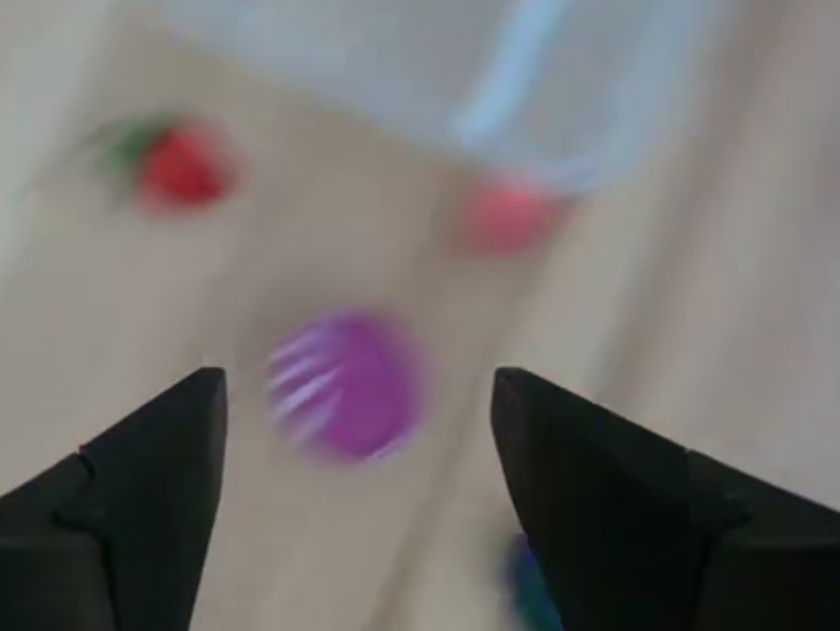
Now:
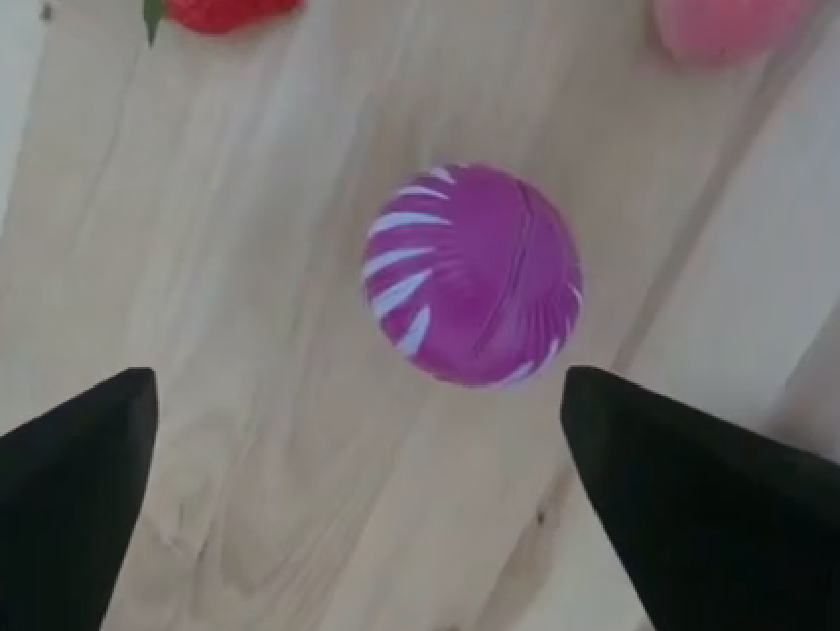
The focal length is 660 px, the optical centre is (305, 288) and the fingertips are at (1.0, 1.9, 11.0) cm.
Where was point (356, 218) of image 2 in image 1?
[265, 341]
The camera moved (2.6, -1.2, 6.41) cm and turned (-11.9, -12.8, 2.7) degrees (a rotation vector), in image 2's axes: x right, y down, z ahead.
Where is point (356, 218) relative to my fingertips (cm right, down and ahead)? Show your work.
In image 1: (265, 341)
Lens distortion: small
With the camera's turn undone = (265, 341) rotated by (11.9, 12.8, -2.7) degrees = (413, 201)
Disparity in x = 413 - 356 = 57 px
Pixels from centre = 413 - 305 = 108 px
Depth = (focal length · move right - pixels from centre · move ahead) / disparity = (660 · 2.6 - 108 · 6.41) / 57 = (1716 - 692.28) / 57 = 1023.72 / 57 = 18.0 cm
Right of the camera = (x - centre x) · depth / focal length = (356 - 305) · 18.0 / 660 = 1.4 cm
Down from the camera = (y - centre y) · depth / focal length = (218 - 288) · 18.0 / 660 = -1.9 cm
From the fingertips = (right, down, depth) - fingertips = (1.4, -1.9, 18.0) - (1.0, 1.9, 11.0) = (0.4, -3.8, 7.0) cm
Would the fingertips close on that exact spot? no
